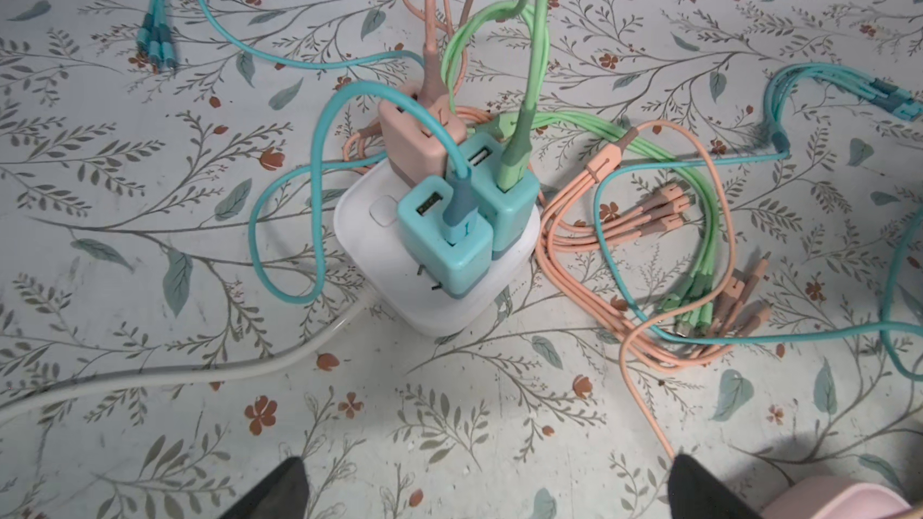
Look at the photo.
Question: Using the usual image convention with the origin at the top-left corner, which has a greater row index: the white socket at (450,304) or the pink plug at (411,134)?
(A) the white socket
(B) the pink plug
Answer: A

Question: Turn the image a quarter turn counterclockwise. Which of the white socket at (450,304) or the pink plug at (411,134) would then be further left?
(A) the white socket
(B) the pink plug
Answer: B

